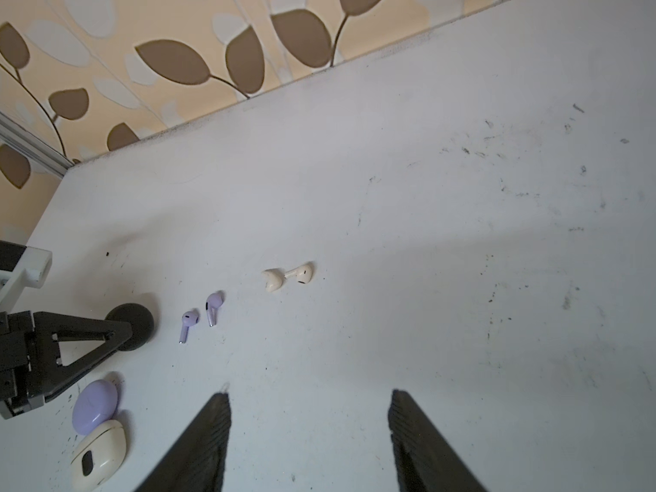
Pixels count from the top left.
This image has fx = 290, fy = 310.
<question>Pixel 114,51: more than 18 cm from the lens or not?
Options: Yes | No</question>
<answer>Yes</answer>
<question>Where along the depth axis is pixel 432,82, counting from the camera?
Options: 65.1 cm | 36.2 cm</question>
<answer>36.2 cm</answer>
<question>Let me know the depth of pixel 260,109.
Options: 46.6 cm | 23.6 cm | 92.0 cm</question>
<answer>46.6 cm</answer>
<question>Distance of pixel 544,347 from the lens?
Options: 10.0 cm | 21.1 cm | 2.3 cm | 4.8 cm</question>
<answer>21.1 cm</answer>
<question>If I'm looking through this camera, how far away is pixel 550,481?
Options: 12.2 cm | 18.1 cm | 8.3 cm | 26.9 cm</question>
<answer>18.1 cm</answer>
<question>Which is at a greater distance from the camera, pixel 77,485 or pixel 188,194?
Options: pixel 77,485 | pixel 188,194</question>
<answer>pixel 188,194</answer>
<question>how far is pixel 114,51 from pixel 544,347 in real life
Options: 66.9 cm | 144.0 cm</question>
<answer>66.9 cm</answer>
